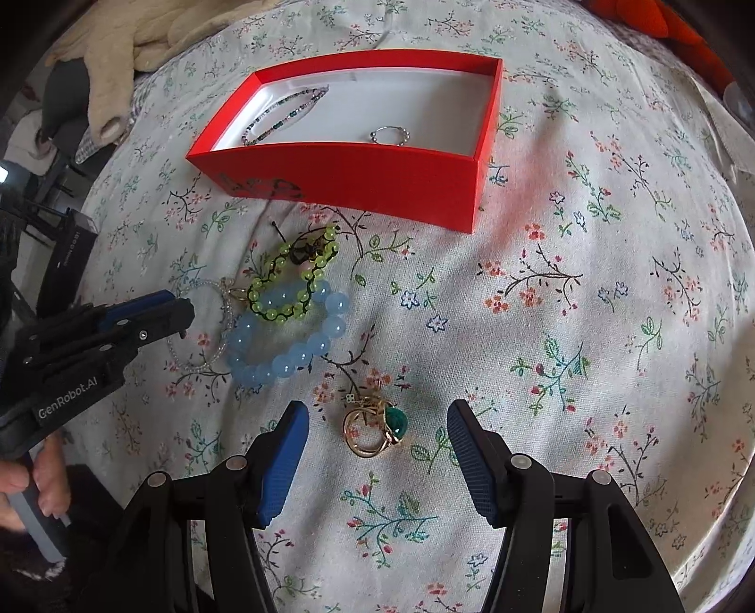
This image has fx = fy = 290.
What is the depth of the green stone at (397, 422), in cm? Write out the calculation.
Real size ≈ 1.5 cm
Edges: (387, 407), (405, 433)
Apparent size = √((405 - 387)² + (433 - 407)²) = 32 px
Distance = focal length × real size / apparent size = 290 × 1.5 / 32 = 13.6 cm
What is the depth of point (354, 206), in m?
0.155
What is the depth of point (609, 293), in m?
0.123
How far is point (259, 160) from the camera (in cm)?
12.5
